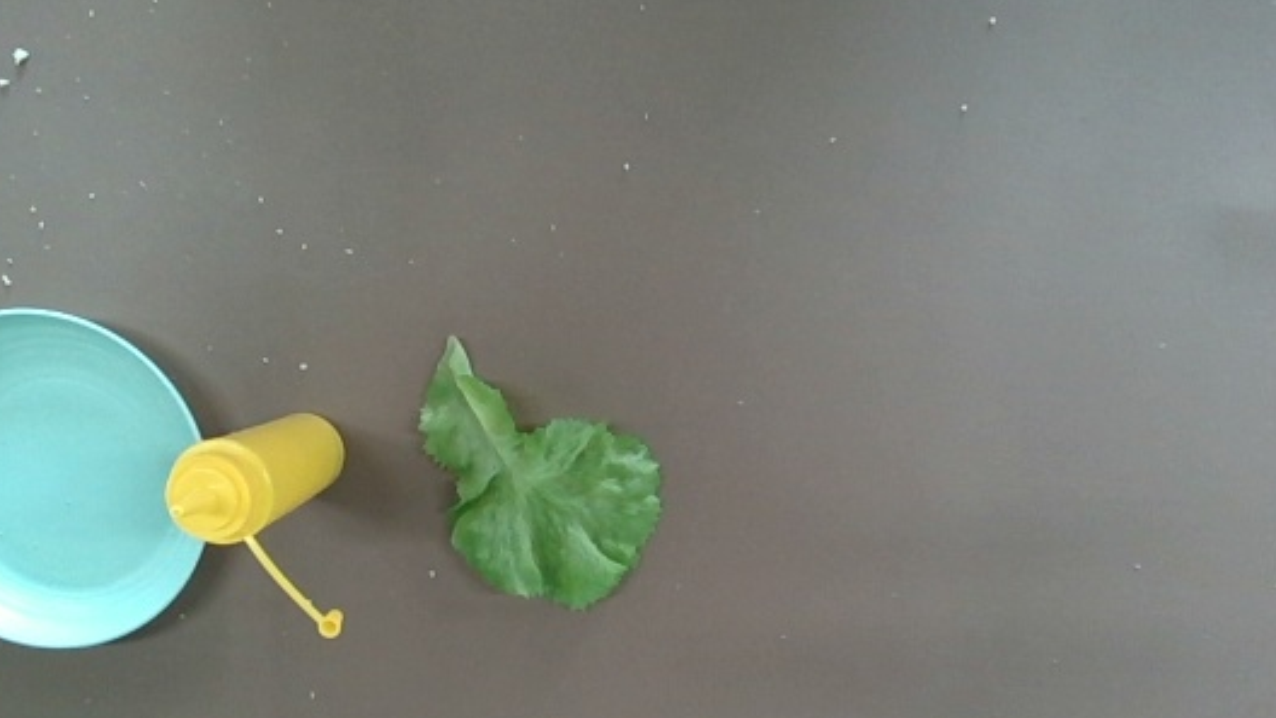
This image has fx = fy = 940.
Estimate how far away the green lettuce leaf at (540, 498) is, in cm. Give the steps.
True size ≈ 14.2 cm
Opposite edges: (426, 436), (638, 552)
Size in the image = sqrt((638 - 426)^2 + (552 - 436)^2) = 242 px
Depth = focal length * true size / size in the image = 940 * 14.2 / 242 = 55.2 cm
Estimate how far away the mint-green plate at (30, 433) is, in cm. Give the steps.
True size ≈ 19.7 cm
Opposite edges: (37, 310), (37, 644)
Size in the image = 644 - 310 = 334 px
Depth = focal length * true size / size in the image = 940 * 19.7 / 334 = 55.4 cm
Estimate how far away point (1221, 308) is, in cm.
52.5
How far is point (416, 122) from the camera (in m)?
0.518
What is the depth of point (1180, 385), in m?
0.534
